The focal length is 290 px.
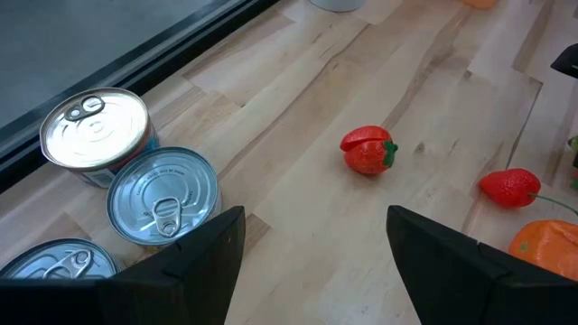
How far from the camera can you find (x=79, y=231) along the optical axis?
0.801 feet

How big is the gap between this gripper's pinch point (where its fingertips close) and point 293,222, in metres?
0.153

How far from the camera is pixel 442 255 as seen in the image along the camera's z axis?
0.073 m

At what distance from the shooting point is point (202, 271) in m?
0.068

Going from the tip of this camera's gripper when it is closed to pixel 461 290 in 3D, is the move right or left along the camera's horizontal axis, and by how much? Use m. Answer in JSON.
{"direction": "right", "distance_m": 0.029}

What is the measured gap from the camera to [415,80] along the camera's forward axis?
1.177ft

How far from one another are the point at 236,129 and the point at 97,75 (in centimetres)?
16.9

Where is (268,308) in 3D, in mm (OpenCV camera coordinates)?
(-18, 110, 223)

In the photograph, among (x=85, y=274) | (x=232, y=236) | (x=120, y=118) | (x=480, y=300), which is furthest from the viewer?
(x=120, y=118)

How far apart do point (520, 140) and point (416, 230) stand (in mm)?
325

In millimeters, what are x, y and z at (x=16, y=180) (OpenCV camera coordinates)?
(-251, 13, 264)

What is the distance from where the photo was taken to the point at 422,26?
1.361 ft

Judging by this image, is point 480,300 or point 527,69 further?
point 527,69

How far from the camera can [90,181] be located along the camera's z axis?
249 mm

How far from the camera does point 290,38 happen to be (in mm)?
384

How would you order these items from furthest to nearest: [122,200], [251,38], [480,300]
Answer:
[251,38] > [122,200] > [480,300]

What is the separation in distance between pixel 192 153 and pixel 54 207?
13.2 cm

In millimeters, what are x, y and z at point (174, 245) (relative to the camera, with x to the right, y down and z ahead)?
(-29, 20, 73)

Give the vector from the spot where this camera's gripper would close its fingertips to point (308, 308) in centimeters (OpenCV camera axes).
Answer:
(0.3, 9.1, 11.5)

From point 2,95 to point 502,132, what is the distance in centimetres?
54.7

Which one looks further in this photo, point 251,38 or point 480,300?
point 251,38

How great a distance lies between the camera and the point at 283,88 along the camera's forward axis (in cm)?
33.8

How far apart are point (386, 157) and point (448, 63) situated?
21.3cm

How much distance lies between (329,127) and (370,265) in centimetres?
14.5

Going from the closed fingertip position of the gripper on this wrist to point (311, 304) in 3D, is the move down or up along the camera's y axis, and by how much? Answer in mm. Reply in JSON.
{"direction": "down", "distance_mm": 89}

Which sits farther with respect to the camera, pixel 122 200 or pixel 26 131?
pixel 26 131

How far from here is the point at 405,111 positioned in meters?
0.332
